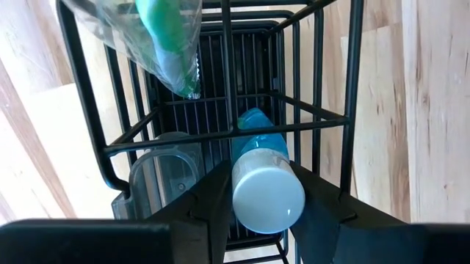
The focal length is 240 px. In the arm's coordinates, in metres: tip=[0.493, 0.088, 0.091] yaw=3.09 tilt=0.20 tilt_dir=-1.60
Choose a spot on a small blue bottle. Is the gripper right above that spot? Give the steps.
Small blue bottle: pixel (262, 182)
Where the gripper would land: (258, 175)
Error right in the image ≈ -0.003 m
Error up in the image ≈ 0.010 m, ignoring height (the point only appears below the landing spot because of the viewpoint)
Image right, in the arm's axes = (cos(yaw), sin(yaw)) = (cos(3.09), sin(3.09)) = (-0.999, 0.052)
Image up, in the arm's axes = (-sin(yaw), cos(yaw)) = (-0.052, -0.999)
Move = error right × image right + error up × image up = -0.003 × (-0.999, 0.052) + 0.010 × (-0.052, -0.999) = (0.002, -0.010) m
Target = tip + move = (0.493, 0.088) + (0.002, -0.010) = (0.495, 0.078) m
Distance to move = √(0.002² + (-0.010)²) = 0.010 m
Lined up (within 0.02 m)? 0.010 < 0.02, so yes
